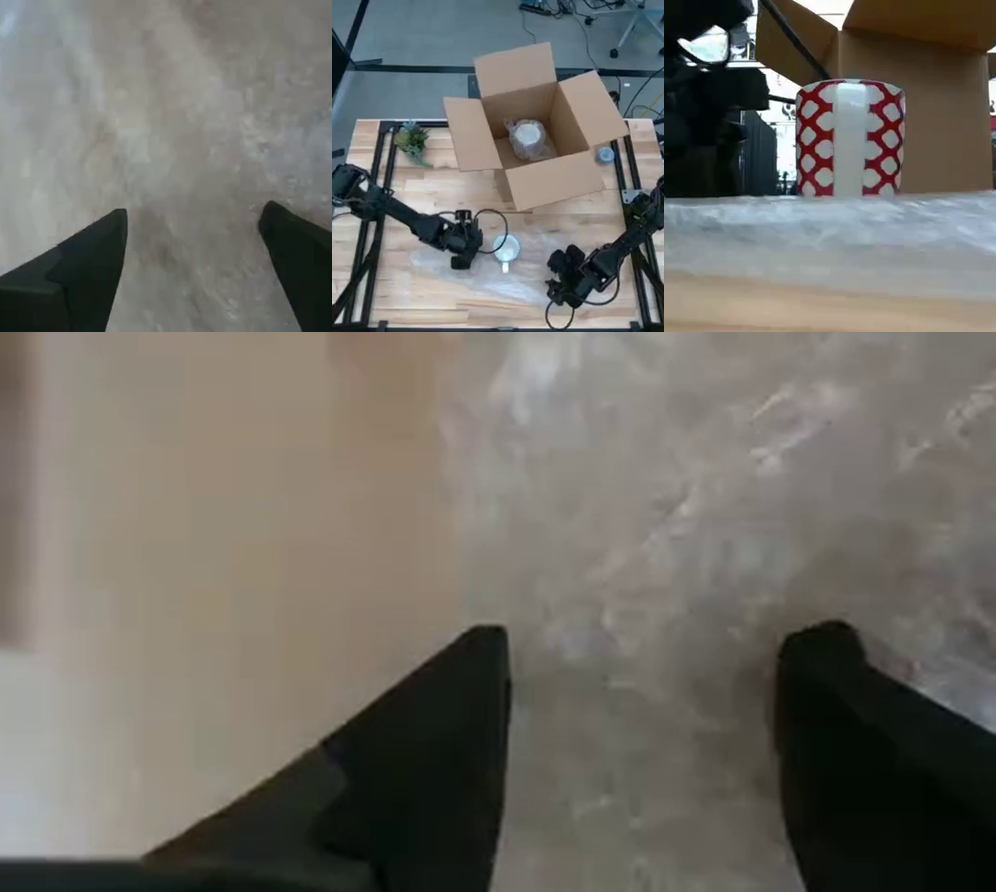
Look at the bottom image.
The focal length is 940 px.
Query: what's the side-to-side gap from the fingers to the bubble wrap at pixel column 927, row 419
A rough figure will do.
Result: right 3 cm
